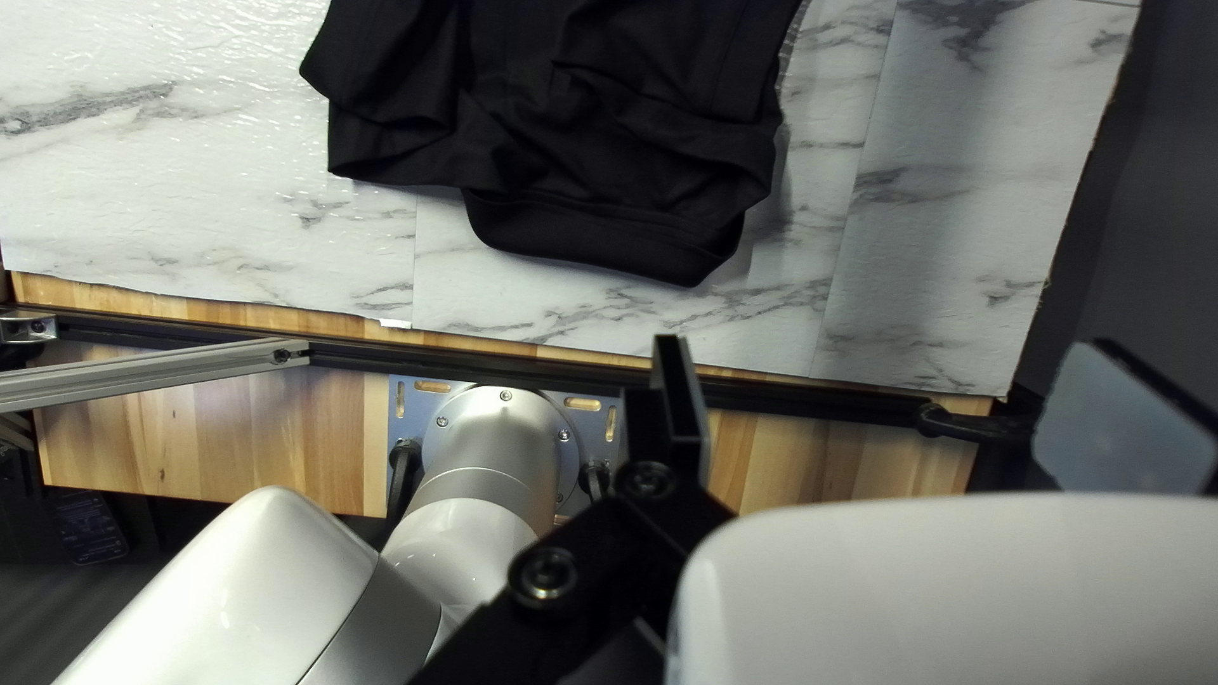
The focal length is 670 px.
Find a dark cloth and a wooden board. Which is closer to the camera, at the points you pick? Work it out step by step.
Dark cloth: pixel (577, 108), depth: about 44.0 cm
Wooden board: pixel (285, 427), depth: about 54.4 cm
Compare the depths: 44.0 < 54.4
Closer: dark cloth
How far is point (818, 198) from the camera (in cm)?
47.6
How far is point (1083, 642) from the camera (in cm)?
6.3
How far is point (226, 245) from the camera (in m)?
0.492
